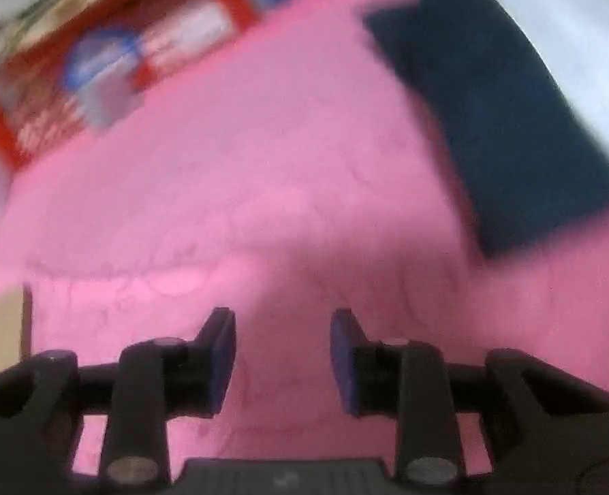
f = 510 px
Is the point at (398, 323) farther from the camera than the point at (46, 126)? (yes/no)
No
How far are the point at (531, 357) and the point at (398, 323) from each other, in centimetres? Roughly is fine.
9 cm
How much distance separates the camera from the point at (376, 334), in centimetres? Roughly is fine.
18 cm
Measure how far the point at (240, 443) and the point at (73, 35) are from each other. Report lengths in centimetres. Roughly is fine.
49 cm
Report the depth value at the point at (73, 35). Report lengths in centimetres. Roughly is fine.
48 cm
